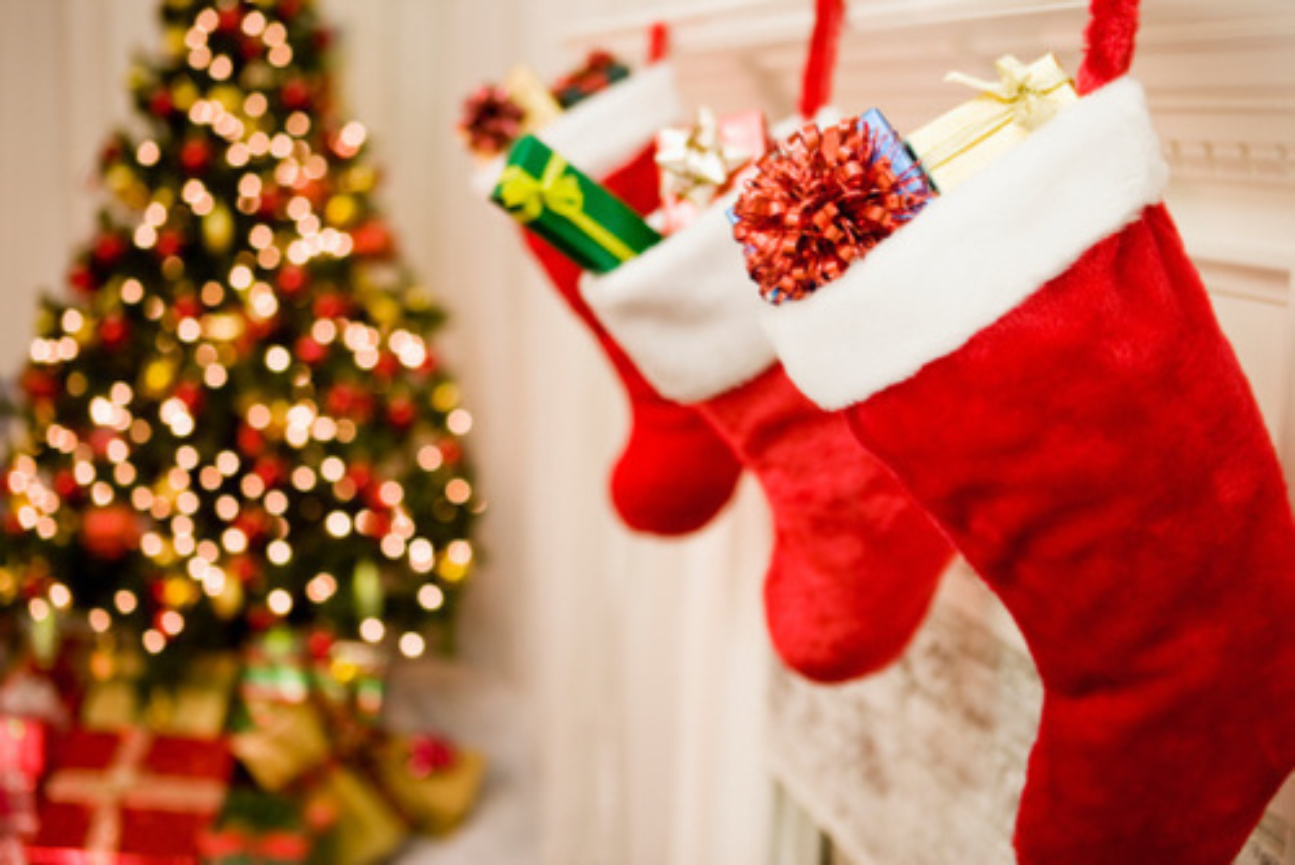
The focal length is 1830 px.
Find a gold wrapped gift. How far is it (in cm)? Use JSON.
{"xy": [993, 117], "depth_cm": 101.4}
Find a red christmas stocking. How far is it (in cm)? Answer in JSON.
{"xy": [791, 454], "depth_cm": 123.1}
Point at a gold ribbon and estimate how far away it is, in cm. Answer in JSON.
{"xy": [555, 203], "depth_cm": 116.4}
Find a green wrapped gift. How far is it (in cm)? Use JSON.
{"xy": [571, 208], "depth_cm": 117.4}
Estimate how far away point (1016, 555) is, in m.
1.037
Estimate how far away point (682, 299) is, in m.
1.199
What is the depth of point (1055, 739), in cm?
106.9
